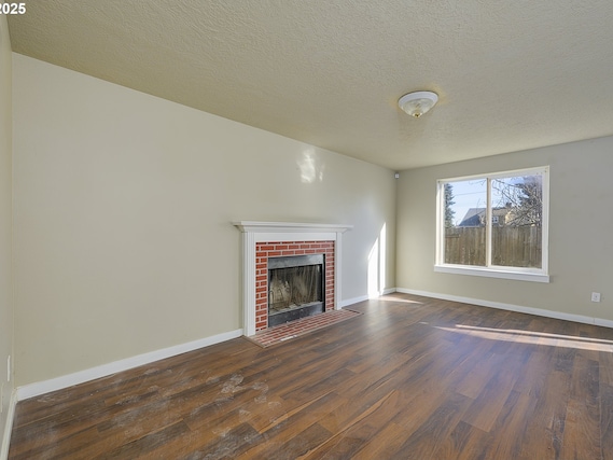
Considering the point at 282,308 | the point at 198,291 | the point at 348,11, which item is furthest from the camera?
the point at 282,308

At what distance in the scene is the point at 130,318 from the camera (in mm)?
2517

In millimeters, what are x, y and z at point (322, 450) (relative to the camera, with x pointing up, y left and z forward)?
(-1181, -91, 1550)

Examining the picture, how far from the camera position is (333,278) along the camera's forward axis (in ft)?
13.8

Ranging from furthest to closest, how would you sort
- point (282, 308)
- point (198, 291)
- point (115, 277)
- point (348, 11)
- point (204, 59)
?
1. point (282, 308)
2. point (198, 291)
3. point (115, 277)
4. point (204, 59)
5. point (348, 11)

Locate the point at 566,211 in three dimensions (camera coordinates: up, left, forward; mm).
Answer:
(242, -3418, 3638)

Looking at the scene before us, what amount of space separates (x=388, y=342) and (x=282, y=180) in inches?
87.6

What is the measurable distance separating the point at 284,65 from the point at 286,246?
2048 mm

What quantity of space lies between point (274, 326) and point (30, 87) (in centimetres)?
294

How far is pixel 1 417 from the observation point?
1552mm

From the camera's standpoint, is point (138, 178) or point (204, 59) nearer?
point (204, 59)

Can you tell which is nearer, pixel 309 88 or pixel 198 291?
pixel 309 88

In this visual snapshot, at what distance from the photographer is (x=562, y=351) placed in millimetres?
2703

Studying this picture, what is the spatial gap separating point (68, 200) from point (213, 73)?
144 cm

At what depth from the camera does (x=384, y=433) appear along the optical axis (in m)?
1.67

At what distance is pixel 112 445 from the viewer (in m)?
1.64

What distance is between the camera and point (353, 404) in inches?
77.1

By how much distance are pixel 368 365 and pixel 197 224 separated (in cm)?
207

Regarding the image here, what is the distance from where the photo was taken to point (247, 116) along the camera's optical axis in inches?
120

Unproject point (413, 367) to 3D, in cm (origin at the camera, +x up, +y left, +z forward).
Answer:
(-118, -92, 245)

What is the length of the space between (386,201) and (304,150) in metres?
2.05

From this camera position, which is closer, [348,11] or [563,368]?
[348,11]

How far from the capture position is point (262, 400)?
2.02 meters
